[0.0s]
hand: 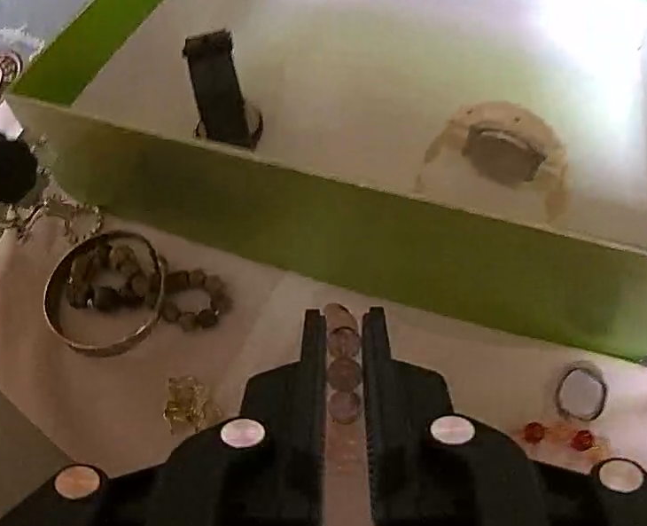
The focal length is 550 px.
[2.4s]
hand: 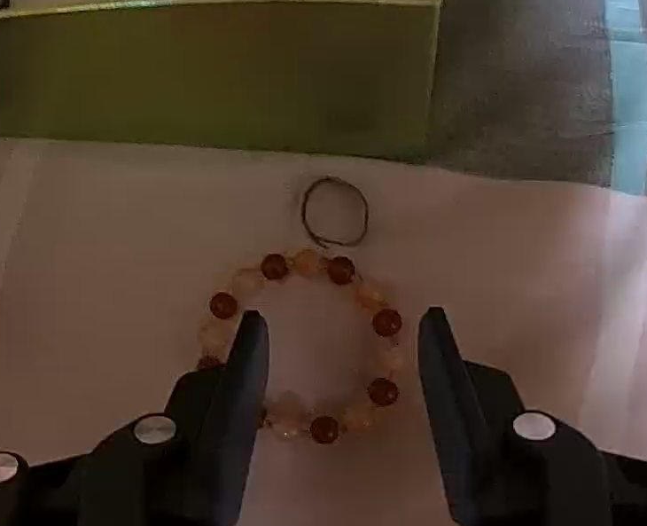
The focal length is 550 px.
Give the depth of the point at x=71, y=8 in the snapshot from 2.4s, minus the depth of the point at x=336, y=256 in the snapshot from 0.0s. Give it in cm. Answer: -9.0 centimeters
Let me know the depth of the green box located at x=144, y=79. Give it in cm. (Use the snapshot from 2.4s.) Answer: 13.4 centimeters
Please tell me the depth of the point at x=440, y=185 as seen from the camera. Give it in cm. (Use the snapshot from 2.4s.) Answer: 16.0 centimeters
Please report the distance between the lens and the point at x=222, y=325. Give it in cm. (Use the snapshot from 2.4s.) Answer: 15.8 centimeters
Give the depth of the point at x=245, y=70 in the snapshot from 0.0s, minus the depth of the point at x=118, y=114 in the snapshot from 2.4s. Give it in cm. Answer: 13.0 centimeters
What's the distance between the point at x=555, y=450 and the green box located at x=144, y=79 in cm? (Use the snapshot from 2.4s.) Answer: 12.7 centimeters
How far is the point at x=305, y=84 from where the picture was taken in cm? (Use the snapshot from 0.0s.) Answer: 27.6 centimeters
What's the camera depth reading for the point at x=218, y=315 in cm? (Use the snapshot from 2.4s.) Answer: 15.8 centimeters
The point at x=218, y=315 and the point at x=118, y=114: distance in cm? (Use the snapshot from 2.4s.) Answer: 6.8 centimeters
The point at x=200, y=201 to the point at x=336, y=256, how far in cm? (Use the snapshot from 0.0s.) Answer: 5.4 centimeters
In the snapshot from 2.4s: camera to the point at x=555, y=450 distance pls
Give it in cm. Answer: 7.3 centimeters
